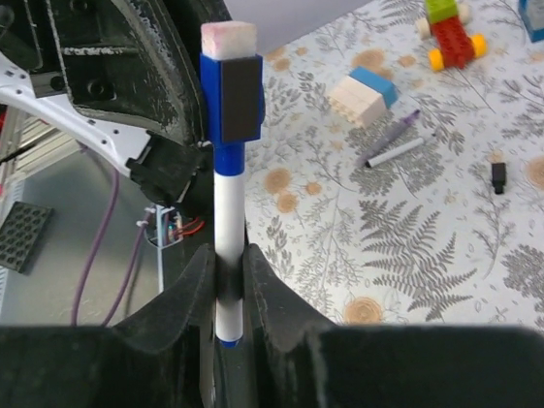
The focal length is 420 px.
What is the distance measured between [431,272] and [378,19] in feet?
1.31

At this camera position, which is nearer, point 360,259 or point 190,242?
point 360,259

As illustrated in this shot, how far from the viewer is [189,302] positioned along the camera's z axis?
88mm

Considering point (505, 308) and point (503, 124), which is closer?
point (505, 308)

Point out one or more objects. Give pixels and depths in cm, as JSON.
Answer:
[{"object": "white pen", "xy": [228, 215], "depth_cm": 12.5}, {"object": "table", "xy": [437, 242], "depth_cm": 45.9}]

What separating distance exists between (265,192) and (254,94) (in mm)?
471

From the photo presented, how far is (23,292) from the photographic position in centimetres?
68.4

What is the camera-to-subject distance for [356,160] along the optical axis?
0.54m

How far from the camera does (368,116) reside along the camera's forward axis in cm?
54.8

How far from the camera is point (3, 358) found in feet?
0.10

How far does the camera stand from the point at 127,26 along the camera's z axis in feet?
0.42

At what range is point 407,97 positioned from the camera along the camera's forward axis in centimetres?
55.7

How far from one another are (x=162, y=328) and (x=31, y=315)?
0.70 meters

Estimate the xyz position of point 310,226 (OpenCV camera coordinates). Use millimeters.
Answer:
(46, 28, 527)

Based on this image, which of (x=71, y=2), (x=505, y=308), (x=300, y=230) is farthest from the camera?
(x=300, y=230)

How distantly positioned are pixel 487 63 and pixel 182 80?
532 mm

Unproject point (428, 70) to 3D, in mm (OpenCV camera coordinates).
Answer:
(202, -175, 565)

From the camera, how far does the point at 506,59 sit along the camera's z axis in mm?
527
